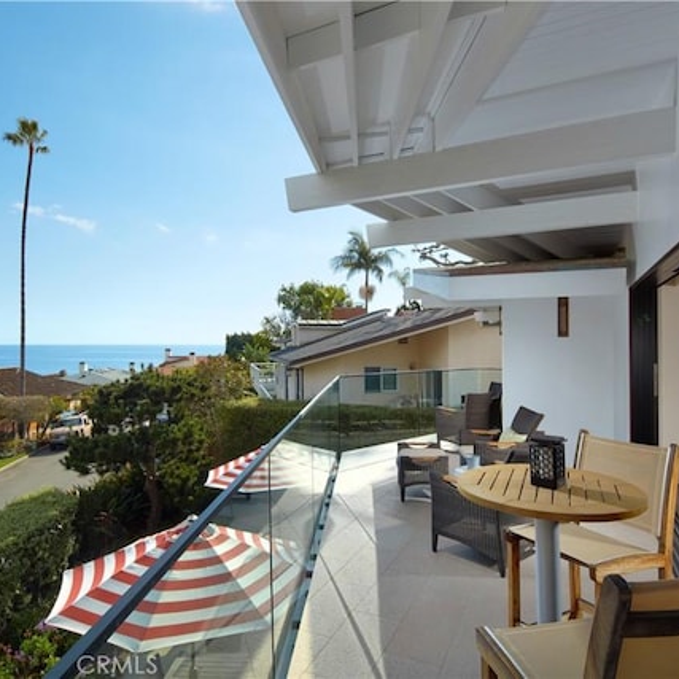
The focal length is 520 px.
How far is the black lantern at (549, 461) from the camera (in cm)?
261.3
